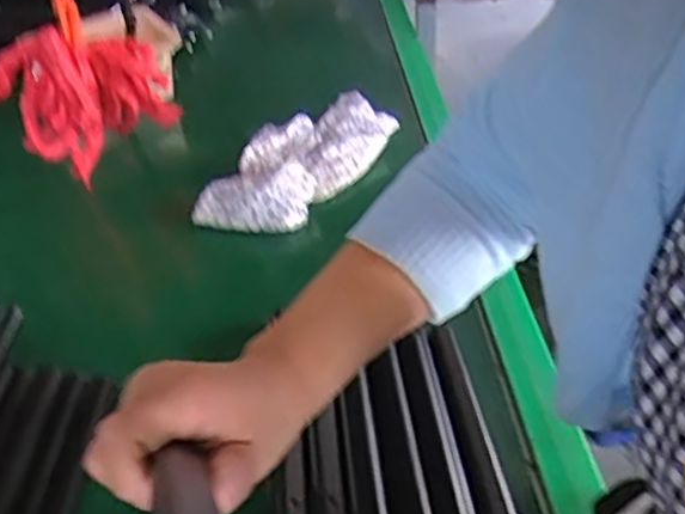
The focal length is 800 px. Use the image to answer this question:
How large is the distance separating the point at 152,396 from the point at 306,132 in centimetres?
67.3

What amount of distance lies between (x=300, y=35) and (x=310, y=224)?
78.8cm

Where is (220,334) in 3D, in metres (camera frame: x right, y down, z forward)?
(-0.165, 0.104, 1.071)

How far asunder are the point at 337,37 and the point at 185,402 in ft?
4.551

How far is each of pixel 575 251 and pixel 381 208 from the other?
0.459ft

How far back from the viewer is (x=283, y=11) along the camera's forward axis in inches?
59.82

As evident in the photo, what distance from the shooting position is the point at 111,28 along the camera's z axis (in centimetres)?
105.6

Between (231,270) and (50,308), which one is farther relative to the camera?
(231,270)

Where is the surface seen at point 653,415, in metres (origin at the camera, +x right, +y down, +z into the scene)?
(0.117, 0.060, 0.307)

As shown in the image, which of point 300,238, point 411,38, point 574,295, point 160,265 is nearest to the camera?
point 574,295

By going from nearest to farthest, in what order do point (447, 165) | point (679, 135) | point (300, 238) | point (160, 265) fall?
point (679, 135)
point (447, 165)
point (300, 238)
point (160, 265)

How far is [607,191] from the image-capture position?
342 mm

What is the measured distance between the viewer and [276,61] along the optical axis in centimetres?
151.7

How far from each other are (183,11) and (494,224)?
2.967 feet

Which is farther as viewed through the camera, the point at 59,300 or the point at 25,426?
the point at 59,300

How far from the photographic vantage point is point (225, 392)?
36.4 cm

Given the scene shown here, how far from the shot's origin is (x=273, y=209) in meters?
0.849

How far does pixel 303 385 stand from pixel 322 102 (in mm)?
1260

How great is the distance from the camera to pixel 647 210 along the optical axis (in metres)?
0.327

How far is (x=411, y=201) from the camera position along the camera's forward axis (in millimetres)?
477

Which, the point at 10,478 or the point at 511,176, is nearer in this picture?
the point at 511,176

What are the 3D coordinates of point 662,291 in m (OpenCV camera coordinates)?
(0.124, 0.013, 0.314)

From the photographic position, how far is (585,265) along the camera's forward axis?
1.220ft
